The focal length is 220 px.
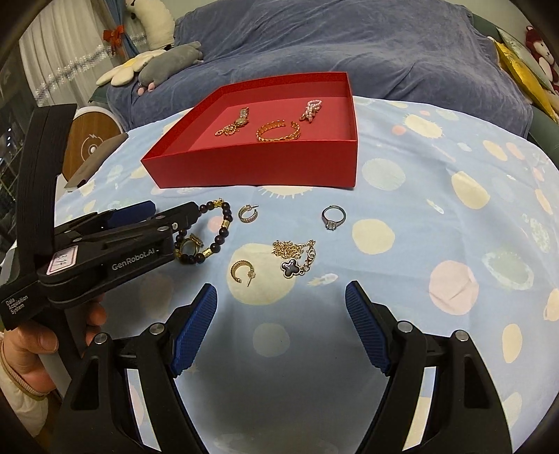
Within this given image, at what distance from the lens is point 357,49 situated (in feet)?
2.018

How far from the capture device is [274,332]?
0.128 metres

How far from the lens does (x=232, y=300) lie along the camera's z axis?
0.147 m

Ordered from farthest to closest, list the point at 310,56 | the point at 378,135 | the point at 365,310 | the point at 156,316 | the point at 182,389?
the point at 310,56 → the point at 378,135 → the point at 156,316 → the point at 182,389 → the point at 365,310

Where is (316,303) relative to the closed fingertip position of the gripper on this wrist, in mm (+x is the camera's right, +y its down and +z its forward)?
(23, 14, 6)

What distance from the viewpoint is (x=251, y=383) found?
10.9cm

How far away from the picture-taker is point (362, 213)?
0.173 m

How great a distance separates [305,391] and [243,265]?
10.2 centimetres

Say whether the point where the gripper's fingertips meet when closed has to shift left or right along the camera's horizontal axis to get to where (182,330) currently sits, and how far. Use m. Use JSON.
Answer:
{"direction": "left", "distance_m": 0.040}

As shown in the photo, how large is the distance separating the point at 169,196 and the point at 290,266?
173 mm

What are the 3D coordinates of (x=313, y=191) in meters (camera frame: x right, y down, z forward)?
(0.031, -0.033, 0.196)

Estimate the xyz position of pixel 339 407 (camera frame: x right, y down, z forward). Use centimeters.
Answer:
(3.5, 10.7, 9.1)

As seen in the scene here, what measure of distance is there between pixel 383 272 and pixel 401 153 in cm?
15.1

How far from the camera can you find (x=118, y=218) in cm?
15.9

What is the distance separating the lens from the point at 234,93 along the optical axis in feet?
1.149

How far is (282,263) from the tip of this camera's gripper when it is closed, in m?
0.031

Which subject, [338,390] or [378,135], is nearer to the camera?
[338,390]

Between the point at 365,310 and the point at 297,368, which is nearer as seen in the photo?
the point at 365,310

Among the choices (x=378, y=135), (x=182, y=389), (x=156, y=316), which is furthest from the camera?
(x=378, y=135)

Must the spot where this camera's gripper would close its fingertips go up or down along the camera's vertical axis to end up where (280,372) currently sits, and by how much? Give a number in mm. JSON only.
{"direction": "down", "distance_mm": 54}

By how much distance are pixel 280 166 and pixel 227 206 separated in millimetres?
63

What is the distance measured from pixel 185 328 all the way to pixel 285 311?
0.252ft

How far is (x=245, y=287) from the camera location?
0.497 feet

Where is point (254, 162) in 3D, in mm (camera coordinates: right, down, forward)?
(-23, -58, 187)

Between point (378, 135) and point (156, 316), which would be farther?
point (378, 135)

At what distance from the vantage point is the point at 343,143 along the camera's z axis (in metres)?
0.150

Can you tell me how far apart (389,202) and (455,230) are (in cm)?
6.9
